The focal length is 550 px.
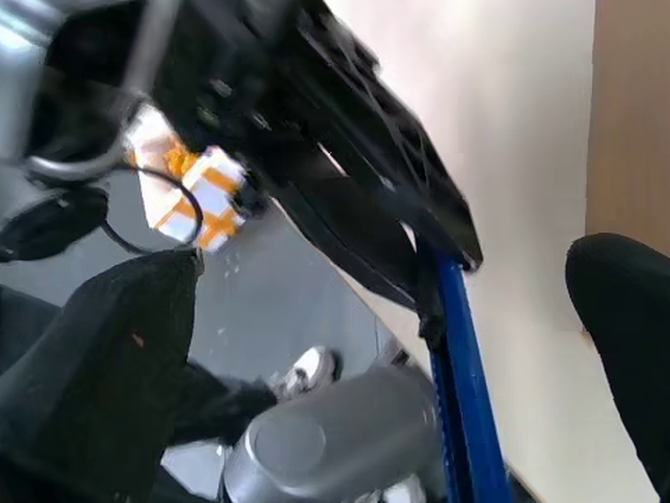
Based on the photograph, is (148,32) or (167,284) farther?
(148,32)

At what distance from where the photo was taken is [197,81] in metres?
0.135

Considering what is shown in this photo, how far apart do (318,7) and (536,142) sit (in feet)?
0.448

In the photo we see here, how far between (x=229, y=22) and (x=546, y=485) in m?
0.189

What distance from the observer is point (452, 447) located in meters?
0.106

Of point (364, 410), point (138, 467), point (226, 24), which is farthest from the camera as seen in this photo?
point (364, 410)

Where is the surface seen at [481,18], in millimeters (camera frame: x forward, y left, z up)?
(283, -79, 126)

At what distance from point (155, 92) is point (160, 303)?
79 millimetres

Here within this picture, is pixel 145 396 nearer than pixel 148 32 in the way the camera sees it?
Yes

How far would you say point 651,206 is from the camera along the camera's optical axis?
5.86 inches

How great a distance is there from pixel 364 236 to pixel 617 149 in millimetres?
85

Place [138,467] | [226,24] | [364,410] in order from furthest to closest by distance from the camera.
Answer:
[364,410] > [226,24] > [138,467]

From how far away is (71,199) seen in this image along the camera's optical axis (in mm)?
308

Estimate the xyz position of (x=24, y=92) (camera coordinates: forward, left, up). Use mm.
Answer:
(112, 63, 32)

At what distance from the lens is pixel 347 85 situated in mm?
133

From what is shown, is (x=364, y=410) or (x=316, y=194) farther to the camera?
(x=364, y=410)

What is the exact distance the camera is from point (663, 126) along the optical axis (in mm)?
153

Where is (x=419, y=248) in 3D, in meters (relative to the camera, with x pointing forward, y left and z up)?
(0.138, -0.022, 0.001)

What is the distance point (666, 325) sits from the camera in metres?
0.069

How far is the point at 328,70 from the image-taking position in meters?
0.135

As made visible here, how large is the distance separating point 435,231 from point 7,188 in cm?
25.9

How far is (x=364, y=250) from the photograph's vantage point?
140 millimetres

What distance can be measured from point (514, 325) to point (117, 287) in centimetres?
18.3
